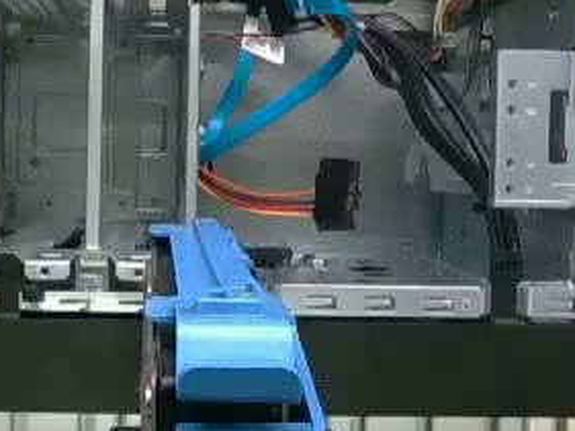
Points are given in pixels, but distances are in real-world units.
Prompt: How far apart, point to point, are the point at (209, 56) and the point at (97, 401)?
Response: 18.9 cm

Prompt: How far apart, point to point, are the point at (39, 356) and the point at (475, 131)?
Response: 21.0 cm

Prompt: How far apart, point to point, are the point at (573, 113) and the point at (361, 293)?
Response: 10.8 cm

Prompt: I need to know which of the point at (97, 401) and the point at (209, 56) is farther from the camera.
Response: the point at (209, 56)

Prompt: Tell me how far into the scene the point at (573, 113) sits, measured from the camera.
Response: 33.0 cm

Prompt: Give me the depth of the point at (361, 293).
Response: 31.7 cm

Prompt: the point at (39, 356) further than 10 cm from cam
Response: yep

